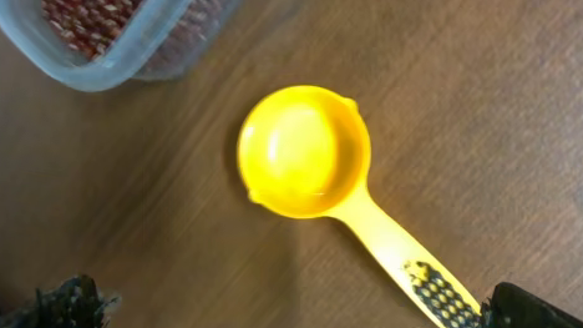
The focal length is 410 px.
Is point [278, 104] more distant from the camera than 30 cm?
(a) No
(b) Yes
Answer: a
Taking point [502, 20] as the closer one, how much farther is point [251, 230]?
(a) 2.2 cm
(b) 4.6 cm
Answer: b
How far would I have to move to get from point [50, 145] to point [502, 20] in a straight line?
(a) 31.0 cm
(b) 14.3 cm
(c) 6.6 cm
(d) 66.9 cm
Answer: a
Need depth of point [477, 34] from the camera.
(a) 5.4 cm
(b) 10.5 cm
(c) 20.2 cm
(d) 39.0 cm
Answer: c
